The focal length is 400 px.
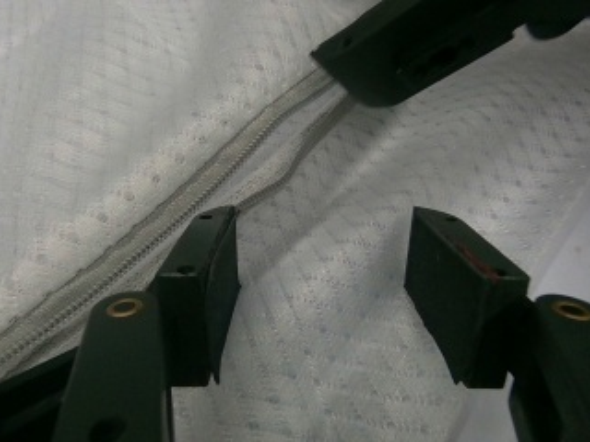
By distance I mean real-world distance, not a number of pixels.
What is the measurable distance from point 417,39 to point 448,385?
81 mm

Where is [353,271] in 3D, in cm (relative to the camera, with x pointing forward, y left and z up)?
(11.1, -1.6, -1.4)

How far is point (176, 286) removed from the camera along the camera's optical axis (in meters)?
0.063

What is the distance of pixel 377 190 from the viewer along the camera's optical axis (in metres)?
0.127

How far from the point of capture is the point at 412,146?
13.8 cm

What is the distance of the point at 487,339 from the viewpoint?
2.64 inches

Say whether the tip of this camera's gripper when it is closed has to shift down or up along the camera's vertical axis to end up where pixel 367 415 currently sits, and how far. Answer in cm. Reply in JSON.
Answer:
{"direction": "down", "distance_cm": 3.8}

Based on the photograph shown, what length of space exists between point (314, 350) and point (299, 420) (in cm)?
1.6

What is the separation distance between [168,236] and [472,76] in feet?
0.416

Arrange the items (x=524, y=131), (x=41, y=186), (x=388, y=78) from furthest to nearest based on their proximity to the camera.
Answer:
(x=524, y=131), (x=41, y=186), (x=388, y=78)

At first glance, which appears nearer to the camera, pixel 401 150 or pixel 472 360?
pixel 472 360

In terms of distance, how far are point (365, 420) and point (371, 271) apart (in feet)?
0.123

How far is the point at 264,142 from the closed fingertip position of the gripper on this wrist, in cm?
3.7

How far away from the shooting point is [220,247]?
0.076m

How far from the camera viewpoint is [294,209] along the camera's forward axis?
0.404 feet

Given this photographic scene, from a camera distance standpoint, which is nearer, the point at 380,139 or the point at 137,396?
the point at 137,396

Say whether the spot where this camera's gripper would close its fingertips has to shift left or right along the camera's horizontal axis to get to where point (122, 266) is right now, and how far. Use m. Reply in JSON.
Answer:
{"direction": "left", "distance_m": 0.050}

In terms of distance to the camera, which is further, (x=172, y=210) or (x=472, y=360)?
(x=172, y=210)

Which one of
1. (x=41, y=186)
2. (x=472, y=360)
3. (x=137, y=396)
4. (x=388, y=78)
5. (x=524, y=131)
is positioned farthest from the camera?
(x=524, y=131)

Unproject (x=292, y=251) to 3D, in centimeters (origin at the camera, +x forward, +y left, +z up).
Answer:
(11.5, 0.1, -0.9)

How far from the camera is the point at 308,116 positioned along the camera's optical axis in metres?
0.130

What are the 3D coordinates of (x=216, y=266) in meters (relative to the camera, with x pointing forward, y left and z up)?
(0.072, 0.014, -0.008)

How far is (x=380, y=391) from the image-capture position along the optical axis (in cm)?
9.6

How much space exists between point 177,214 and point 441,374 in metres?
0.078

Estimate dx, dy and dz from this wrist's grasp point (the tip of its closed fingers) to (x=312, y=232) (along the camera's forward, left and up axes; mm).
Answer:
(5, 2, 4)

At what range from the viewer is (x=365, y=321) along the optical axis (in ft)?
0.344
